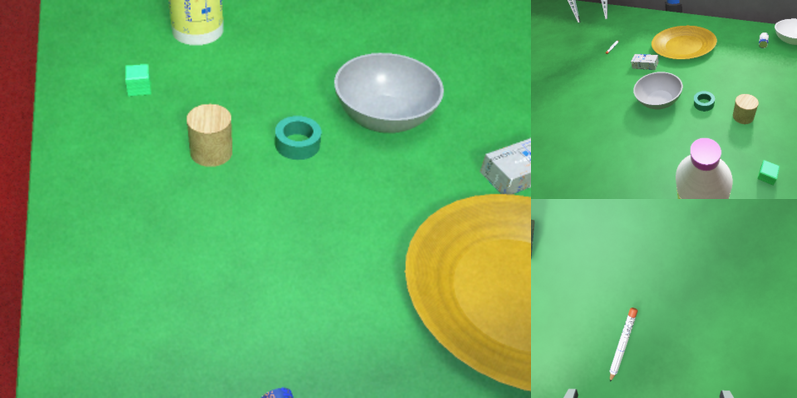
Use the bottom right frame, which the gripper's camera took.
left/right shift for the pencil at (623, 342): Left by 24 mm
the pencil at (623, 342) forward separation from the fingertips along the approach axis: 89 mm
